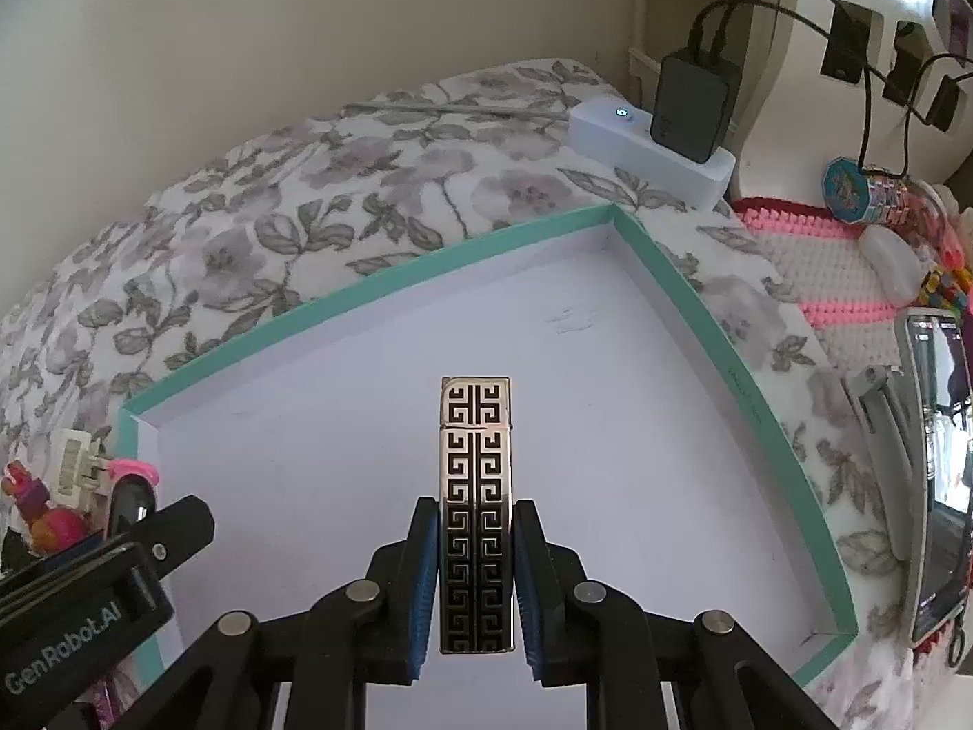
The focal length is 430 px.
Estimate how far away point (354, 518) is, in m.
0.169
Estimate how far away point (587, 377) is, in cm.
18.4
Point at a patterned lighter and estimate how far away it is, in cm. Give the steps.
Position in the image: (475, 507)
Edge pixels: (440, 515), (511, 515)
Span in the image = 511 - 440 = 71 px
Actual span ≈ 1.9 cm
Depth = focal length * actual span / span in the image = 430 * 1.9 / 71 = 11.5 cm
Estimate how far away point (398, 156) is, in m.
0.277
